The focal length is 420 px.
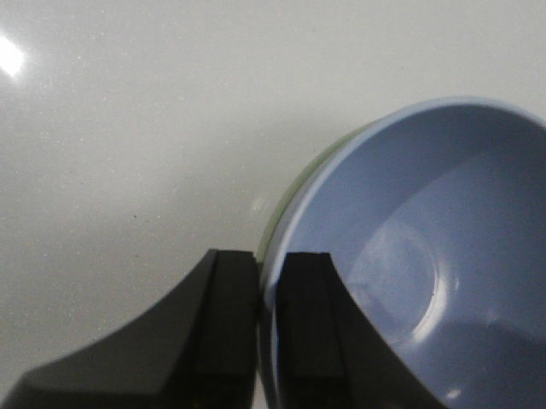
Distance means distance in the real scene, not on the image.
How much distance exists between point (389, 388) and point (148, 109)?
0.526ft

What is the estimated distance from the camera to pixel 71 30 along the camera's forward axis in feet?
0.623

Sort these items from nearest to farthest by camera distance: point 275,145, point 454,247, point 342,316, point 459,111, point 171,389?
point 171,389 → point 342,316 → point 459,111 → point 454,247 → point 275,145

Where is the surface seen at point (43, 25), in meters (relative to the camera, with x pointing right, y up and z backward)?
(-0.103, 0.071, -0.188)

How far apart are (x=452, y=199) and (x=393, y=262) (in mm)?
35

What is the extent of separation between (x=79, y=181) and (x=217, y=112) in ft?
0.227

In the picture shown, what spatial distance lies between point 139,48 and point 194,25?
0.027 meters

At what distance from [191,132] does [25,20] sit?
0.289ft

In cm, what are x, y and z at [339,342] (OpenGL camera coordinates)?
(1.3, -3.0, -8.0)

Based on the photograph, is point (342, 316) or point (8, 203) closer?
point (342, 316)

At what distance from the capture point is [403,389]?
0.068 metres

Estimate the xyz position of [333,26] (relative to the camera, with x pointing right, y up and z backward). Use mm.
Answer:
(29, 77, -204)

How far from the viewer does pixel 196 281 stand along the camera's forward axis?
3.81 inches

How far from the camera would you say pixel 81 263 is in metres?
0.186

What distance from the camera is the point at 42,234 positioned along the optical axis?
0.606 ft

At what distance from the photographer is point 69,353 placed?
184mm

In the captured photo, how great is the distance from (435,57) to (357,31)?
42 mm

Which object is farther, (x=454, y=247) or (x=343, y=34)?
(x=343, y=34)

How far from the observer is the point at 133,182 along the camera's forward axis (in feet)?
0.624

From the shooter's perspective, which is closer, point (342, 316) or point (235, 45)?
point (342, 316)

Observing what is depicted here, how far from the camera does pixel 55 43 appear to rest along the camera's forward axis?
0.619 feet

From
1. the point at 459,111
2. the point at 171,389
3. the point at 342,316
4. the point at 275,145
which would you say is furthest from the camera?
the point at 275,145

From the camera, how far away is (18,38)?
0.187 meters
